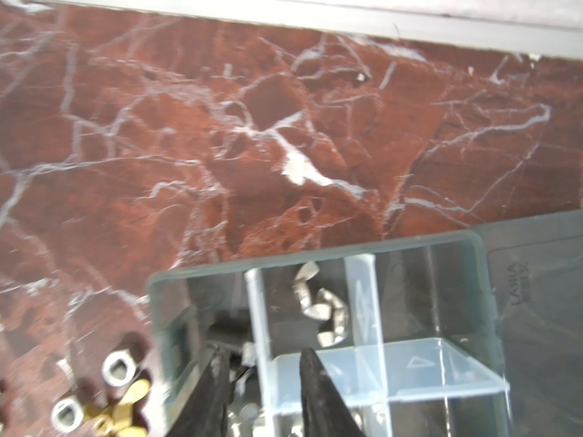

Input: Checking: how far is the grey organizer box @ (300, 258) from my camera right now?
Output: Maybe 148 millimeters.
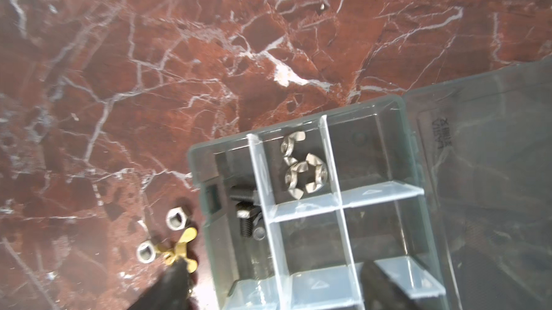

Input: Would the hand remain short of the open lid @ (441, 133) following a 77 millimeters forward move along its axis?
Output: yes
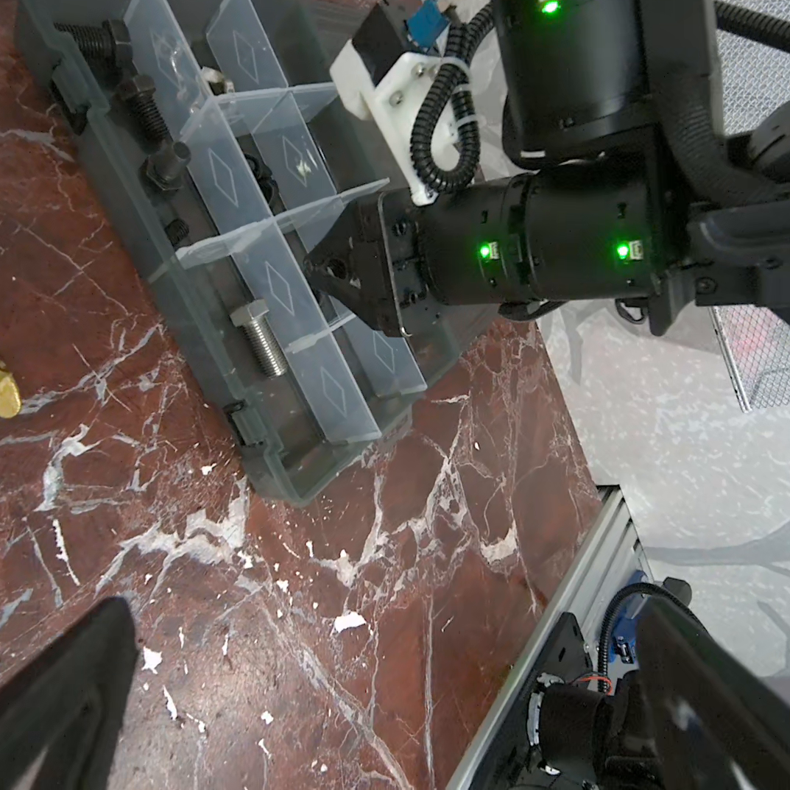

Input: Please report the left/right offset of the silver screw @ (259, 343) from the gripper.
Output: Something like 83 millimeters left.
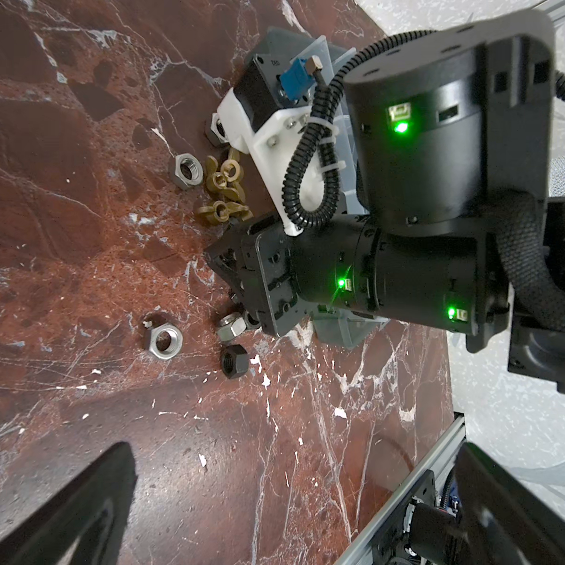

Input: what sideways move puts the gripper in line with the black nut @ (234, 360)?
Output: 49 millimeters left.
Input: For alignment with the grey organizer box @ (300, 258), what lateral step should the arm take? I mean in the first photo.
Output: Just about 24 millimeters right.
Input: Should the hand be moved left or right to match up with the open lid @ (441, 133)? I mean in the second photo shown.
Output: From what I can see, right.
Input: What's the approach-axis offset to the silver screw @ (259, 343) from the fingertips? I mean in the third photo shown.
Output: 234 millimeters in the pointing direction.
